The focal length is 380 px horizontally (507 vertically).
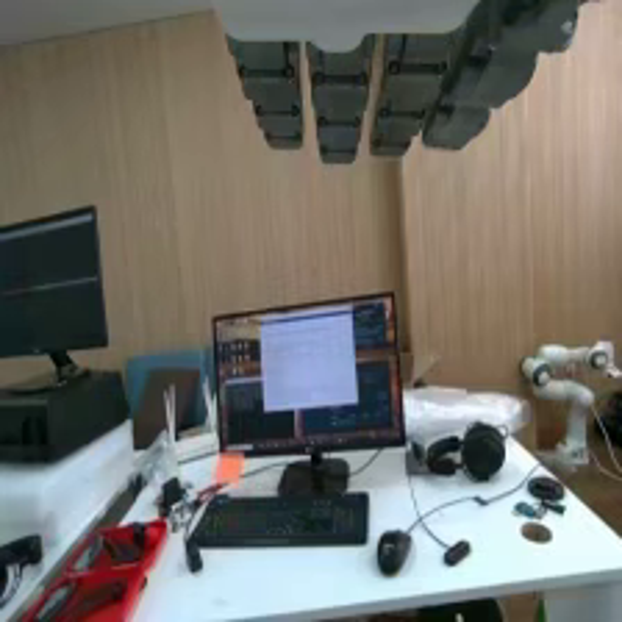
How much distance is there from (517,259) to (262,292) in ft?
5.628

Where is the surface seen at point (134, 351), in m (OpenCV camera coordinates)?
(-1.294, 0.225, 2.719)

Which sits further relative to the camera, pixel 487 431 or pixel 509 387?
pixel 509 387

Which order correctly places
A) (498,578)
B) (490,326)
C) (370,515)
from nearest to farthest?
(498,578), (370,515), (490,326)

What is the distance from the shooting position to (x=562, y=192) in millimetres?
2488

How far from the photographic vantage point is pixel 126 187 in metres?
2.683

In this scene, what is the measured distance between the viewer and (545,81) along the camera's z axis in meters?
2.457

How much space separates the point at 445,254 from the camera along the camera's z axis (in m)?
2.435

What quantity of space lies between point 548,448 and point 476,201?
1.369 metres

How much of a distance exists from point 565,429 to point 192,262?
2708 millimetres

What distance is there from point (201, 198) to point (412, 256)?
1479 mm

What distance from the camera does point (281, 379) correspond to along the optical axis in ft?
3.553

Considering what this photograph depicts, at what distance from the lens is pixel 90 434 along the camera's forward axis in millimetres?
1143

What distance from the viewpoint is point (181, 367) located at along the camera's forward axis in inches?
99.78

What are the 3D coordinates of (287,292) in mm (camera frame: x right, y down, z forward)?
(-195, -89, 2686)

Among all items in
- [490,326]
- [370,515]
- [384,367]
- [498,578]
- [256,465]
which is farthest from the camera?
[490,326]

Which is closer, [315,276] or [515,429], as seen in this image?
[515,429]

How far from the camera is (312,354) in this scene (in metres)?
1.072

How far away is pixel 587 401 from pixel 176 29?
10.700ft

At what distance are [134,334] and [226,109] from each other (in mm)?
1365

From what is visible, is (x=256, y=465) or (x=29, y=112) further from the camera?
(x=29, y=112)

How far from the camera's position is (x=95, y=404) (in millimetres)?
1173

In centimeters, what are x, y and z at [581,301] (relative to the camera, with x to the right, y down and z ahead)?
(178.8, -4.3, 252.9)
